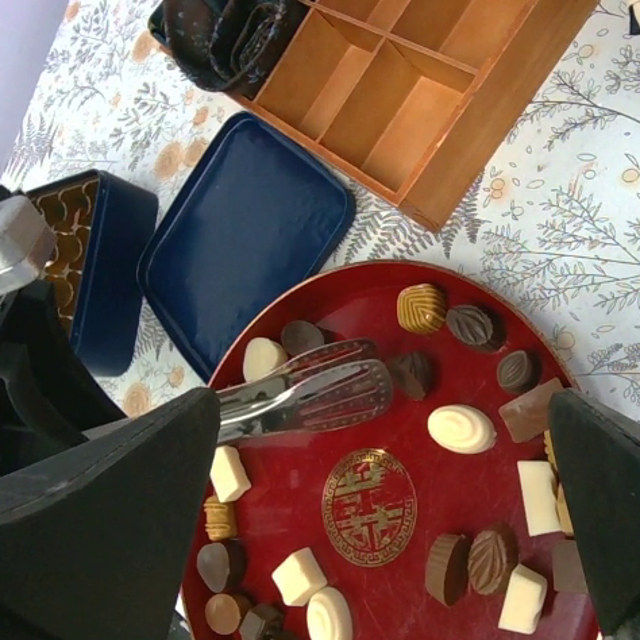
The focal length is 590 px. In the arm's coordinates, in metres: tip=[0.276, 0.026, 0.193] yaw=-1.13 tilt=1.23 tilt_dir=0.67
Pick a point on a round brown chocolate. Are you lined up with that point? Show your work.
Round brown chocolate: at (470, 320)
Spot straight below the gripper: (579, 451)
Gap right in the image ≈ -0.049 m
Gap up in the image ≈ 0.074 m
Image right, in the arm's axes = (cos(yaw), sin(yaw)) = (cos(-1.13), sin(-1.13)) = (0.427, -0.904)
Image up, in the arm's axes = (-sin(yaw), cos(yaw)) = (0.904, 0.427)
Move = gap right × image right + gap up × image up = -0.049 × (0.427, -0.904) + 0.074 × (0.904, 0.427) = (0.046, 0.076) m
New position = tip + move = (0.276, 0.026) + (0.046, 0.076) = (0.322, 0.102) m
Length of the move = √(0.046² + 0.076²) = 0.089 m
Lined up (within 0.02 m)? 0.089 ≥ 0.02, so no
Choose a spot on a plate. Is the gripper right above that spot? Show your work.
Plate: at (370, 525)
Spot straight below the gripper: (579, 451)
Gap right in the image ≈ -0.128 m
Gap up in the image ≈ -0.038 m
Image right, in the arm's axes = (cos(yaw), sin(yaw)) = (cos(-1.13), sin(-1.13)) = (0.427, -0.904)
Image up, in the arm's axes = (-sin(yaw), cos(yaw)) = (0.904, 0.427)
Move = gap right × image right + gap up × image up = -0.128 × (0.427, -0.904) + (-0.038) × (0.904, 0.427) = (-0.089, 0.099) m
New position = tip + move = (0.276, 0.026) + (-0.089, 0.099) = (0.187, 0.125) m
Length of the move = √((-0.089)² + 0.099²) = 0.133 m
Lined up (within 0.02 m)? 0.133 ≥ 0.02, so no
